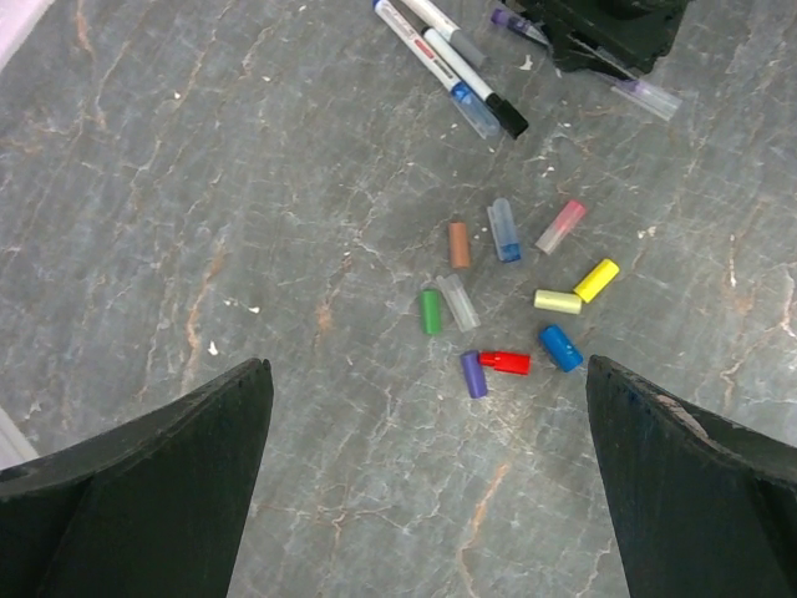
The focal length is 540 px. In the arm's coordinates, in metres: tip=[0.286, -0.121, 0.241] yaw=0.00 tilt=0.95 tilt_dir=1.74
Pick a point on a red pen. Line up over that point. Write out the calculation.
Red pen: pixel (504, 361)
Going straight down, the gripper lands at: (508, 342)
Gap right in the image ~ -0.002 m
Gap up in the image ~ -0.013 m
Image right, in the arm's axes = (cos(yaw), sin(yaw)) = (cos(0.00), sin(0.00)) = (1.000, 0.000)
Image up, in the arm's axes = (-sin(yaw), cos(yaw)) = (0.000, 1.000)
Move = gap right * image right + gap up * image up = -0.002 * (1.000, 0.000) + (-0.013) * (0.000, 1.000) = (-0.002, -0.013) m
Target = tip + move = (0.286, -0.121) + (-0.002, -0.013) = (0.284, -0.134) m
Distance to move = sqrt((-0.002)**2 + (-0.013)**2) = 0.013 m
Lined up before the move (within 0.02 m)? 0.013 < 0.02, so yes
